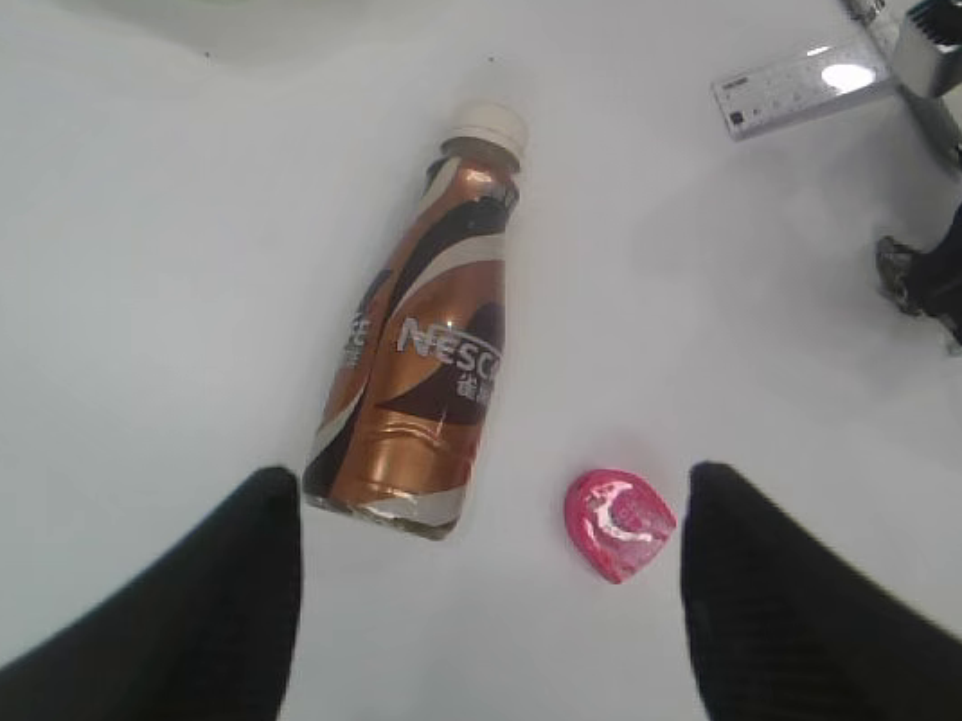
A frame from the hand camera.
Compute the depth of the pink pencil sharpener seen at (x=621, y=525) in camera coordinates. About 346 mm
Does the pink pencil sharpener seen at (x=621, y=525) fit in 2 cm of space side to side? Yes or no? No
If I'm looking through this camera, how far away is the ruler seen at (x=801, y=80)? About 406 mm
